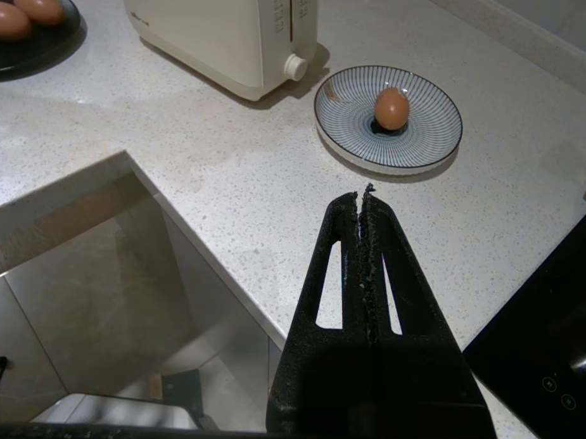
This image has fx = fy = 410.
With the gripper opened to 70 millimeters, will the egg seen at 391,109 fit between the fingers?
yes
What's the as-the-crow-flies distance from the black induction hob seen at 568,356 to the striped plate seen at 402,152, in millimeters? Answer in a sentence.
The black induction hob seen at 568,356 and the striped plate seen at 402,152 sit about 270 millimeters from each other.
